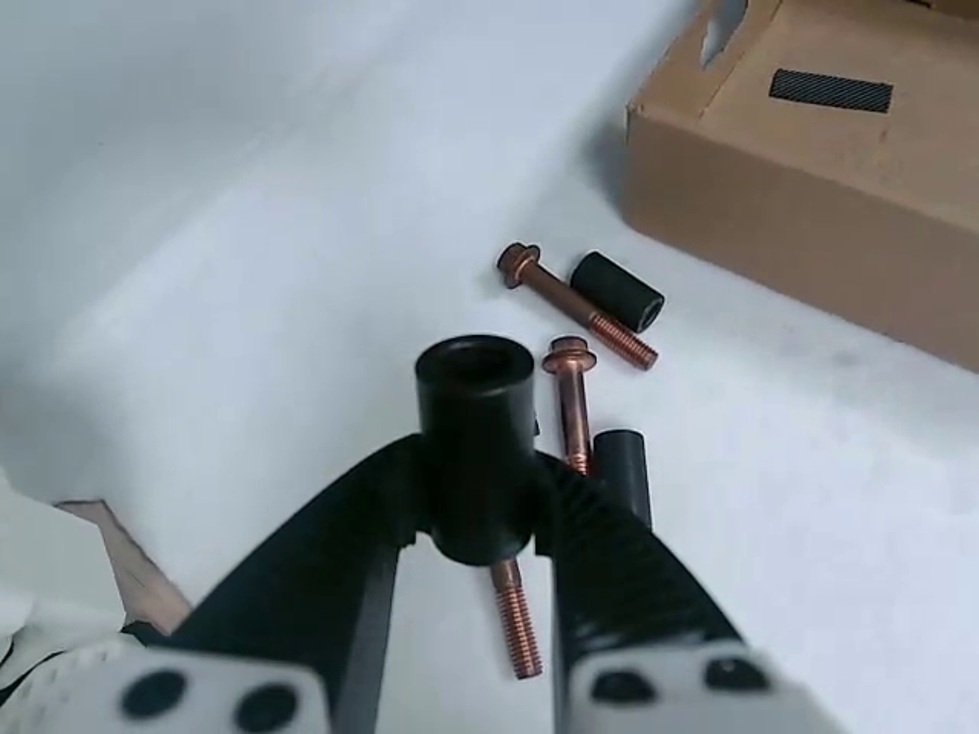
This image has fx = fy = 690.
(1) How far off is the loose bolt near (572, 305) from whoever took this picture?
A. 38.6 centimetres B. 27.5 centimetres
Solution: B
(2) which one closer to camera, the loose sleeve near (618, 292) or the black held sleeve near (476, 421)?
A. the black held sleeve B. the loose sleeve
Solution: A
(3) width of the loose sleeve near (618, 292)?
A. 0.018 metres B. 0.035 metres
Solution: A
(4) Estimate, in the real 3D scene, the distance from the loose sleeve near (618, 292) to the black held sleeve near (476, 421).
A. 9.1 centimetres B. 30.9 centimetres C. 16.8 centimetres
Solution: C
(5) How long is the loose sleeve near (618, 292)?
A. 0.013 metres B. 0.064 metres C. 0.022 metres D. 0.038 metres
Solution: D
